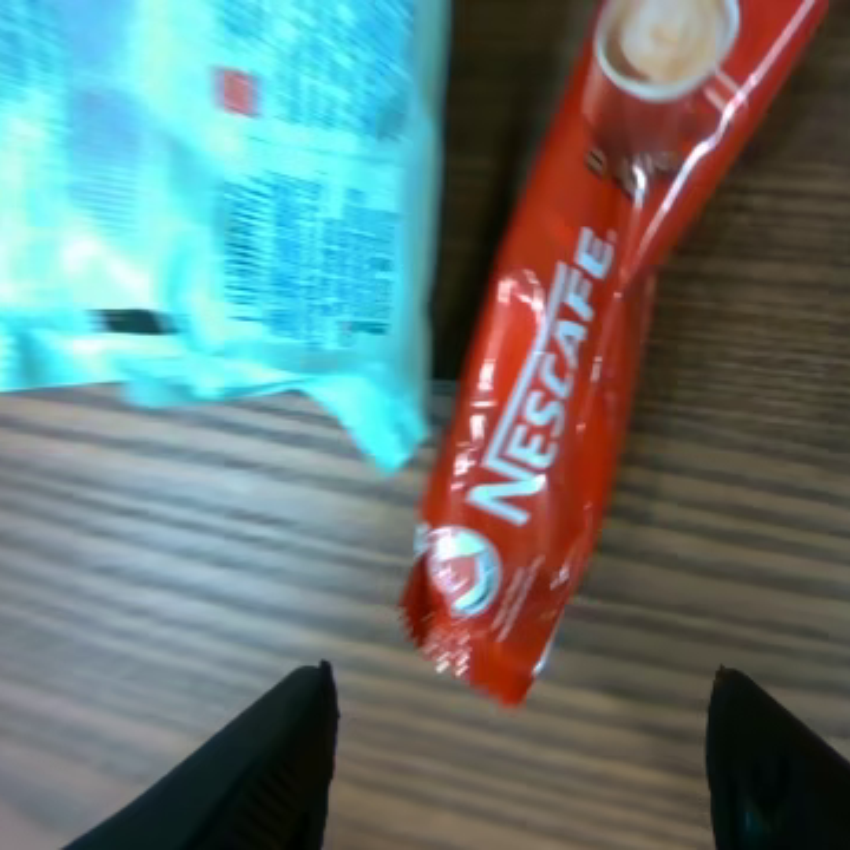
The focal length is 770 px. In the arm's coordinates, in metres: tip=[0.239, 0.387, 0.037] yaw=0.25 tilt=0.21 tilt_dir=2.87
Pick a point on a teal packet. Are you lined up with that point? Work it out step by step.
Teal packet: at (166, 154)
Where the gripper would land: (549, 597)
Error right in the image ≈ -0.050 m
Error up in the image ≈ 0.064 m
Image right, in the arm's axes = (cos(yaw), sin(yaw)) = (cos(0.25), sin(0.25)) = (0.969, 0.247)
Image up, in the arm's axes = (-sin(yaw), cos(yaw)) = (-0.247, 0.969)
Move = error right × image right + error up × image up = -0.050 × (0.969, 0.247) + 0.064 × (-0.247, 0.969) = (-0.064, 0.050) m
Goal = tip + move = (0.239, 0.387) + (-0.064, 0.050) = (0.175, 0.437) m
Length of the move = √((-0.064)² + 0.050²) = 0.081 m
Lined up (within 0.02 m)? 0.081 ≥ 0.02, so no
